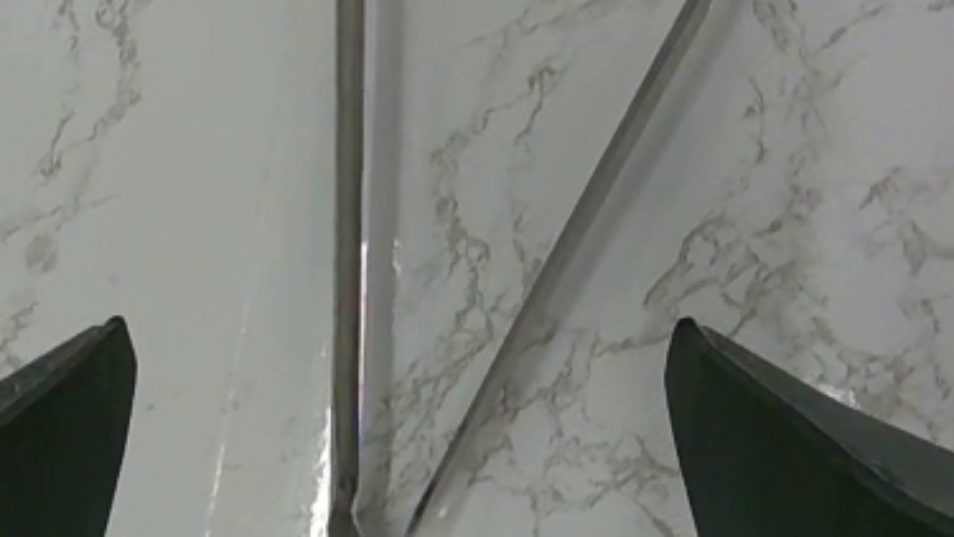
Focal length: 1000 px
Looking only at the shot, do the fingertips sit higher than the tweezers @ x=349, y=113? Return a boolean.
false
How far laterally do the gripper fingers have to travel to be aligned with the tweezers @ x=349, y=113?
left 1.5 centimeters
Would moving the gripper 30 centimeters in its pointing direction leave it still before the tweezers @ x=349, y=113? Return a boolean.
false
